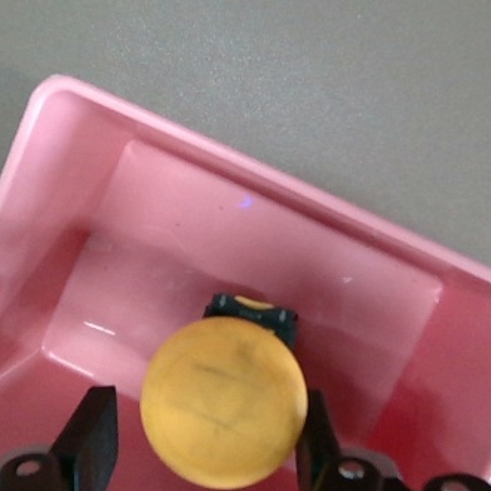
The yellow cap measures 4 centimetres across.
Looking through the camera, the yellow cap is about 14 centimetres away.
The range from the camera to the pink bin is 15 centimetres.
